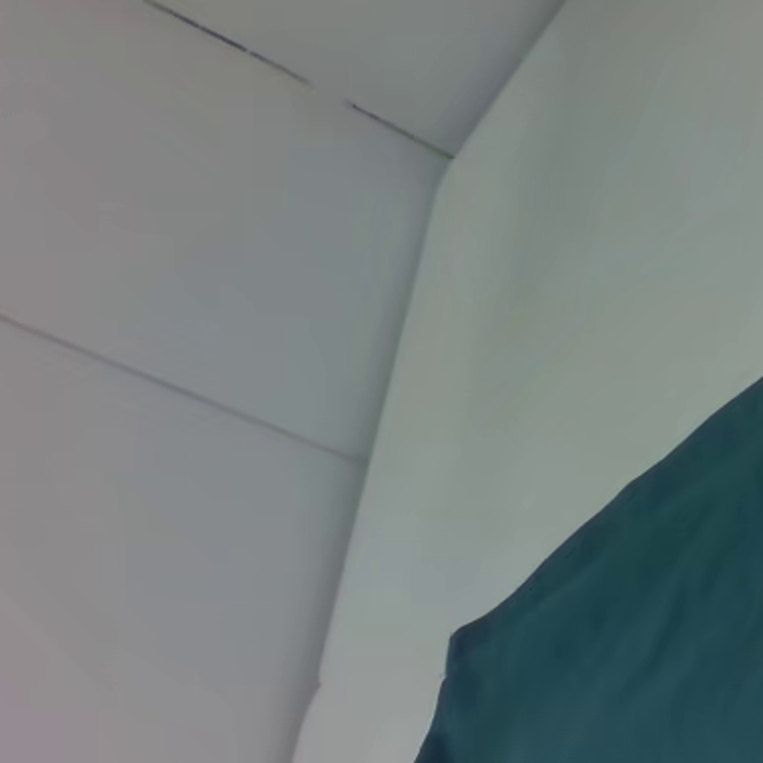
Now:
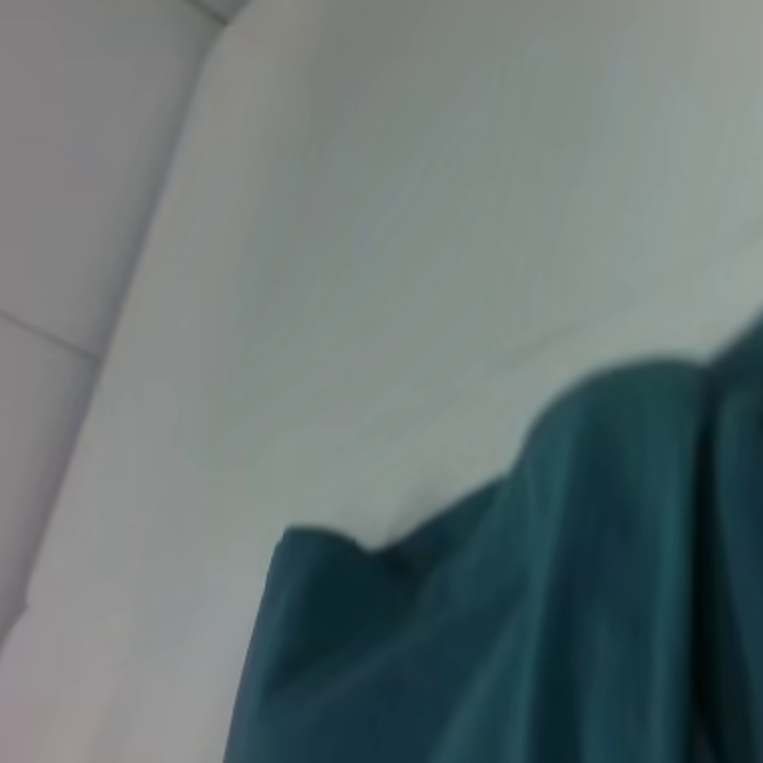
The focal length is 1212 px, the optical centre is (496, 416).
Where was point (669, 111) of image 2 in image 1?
out of view
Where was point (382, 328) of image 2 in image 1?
[605, 386]
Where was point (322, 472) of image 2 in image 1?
[562, 521]
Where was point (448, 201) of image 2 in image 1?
[654, 266]
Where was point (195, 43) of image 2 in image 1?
[428, 178]
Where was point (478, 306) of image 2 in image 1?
[687, 350]
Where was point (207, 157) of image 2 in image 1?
[445, 274]
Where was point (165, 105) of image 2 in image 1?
[406, 235]
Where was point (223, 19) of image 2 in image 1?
[451, 154]
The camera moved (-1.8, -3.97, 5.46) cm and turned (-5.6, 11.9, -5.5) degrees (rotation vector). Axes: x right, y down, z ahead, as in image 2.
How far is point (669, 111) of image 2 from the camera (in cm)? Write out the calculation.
Same point in image 1: out of view, so can't triangulate
Estimated depth ≈ 50.5 cm
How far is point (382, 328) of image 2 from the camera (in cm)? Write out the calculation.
Same point in image 1: (605, 386)
Lens distortion: small
Without the rotation = (605, 386) rotated by (5.6, -11.9, 5.5) degrees = (361, 265)
Disparity in y = 265 - 328 = -63 px
Pixels from centre = 265 - 416 = -151 px
Depth = (focal length * move down - pixels from centre * move ahead) / disparity = (1212 * (-3.97) - (-151) * 5.46) / (-63) = (-4811.64 - (-824.46)) / (-63) = -3987.18 / (-63) = 63.3 cm
